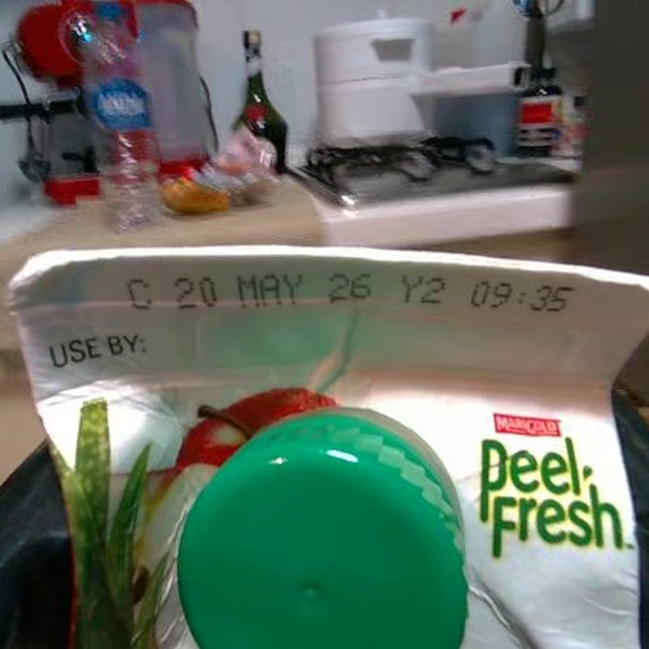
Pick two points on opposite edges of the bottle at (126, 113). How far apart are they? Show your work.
True size ~ 5.5 cm
Edge pixels: (93, 119), (150, 110)
Size in the image = sqrt((150 - 93)**2 + (119 - 110)**2) = 58 px
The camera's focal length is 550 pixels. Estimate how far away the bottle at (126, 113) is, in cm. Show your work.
Depth = focal length * true size / size in the image = 550 * 5.5 / 58 = 52.2 cm
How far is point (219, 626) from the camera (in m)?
0.061
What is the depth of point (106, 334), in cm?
6.5
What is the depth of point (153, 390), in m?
0.069
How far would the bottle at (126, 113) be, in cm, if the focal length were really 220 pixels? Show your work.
Depth = focal length * true size / size in the image = 220 * 5.5 / 58 = 20.9 cm
